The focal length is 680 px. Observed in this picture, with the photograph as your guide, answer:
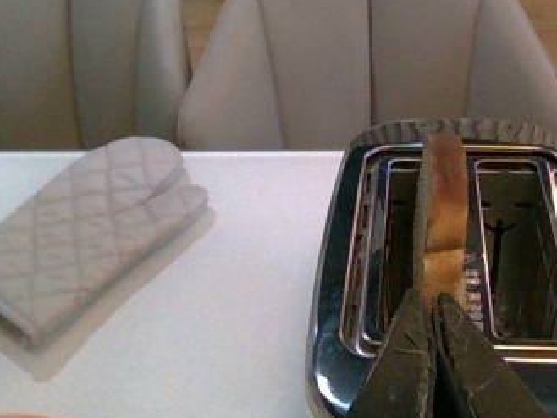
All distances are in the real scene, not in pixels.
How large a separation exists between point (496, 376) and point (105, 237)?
1.984 ft

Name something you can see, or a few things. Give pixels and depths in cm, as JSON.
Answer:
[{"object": "toaster", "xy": [483, 259], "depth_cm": 33.8}]

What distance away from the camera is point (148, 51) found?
0.926 metres

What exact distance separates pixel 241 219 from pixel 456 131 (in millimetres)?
329

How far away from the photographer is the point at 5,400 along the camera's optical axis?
55.5 cm

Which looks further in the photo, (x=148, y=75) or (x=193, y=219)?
(x=148, y=75)

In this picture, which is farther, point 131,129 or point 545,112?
point 131,129

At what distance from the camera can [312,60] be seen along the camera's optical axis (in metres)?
0.898

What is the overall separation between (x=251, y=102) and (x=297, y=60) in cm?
8.4

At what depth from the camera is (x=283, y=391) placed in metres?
0.529

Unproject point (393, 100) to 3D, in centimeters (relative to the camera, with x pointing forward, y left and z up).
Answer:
(90.7, -15.8, 14.9)

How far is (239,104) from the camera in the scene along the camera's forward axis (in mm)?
881

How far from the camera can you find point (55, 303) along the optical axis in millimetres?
584

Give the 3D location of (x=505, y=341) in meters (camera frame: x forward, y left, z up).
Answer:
(0.289, -0.099, -0.058)

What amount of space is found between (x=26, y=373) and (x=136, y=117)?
49.6cm

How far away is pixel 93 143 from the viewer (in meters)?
1.079

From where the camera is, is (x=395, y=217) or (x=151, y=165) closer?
(x=395, y=217)

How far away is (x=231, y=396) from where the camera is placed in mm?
532
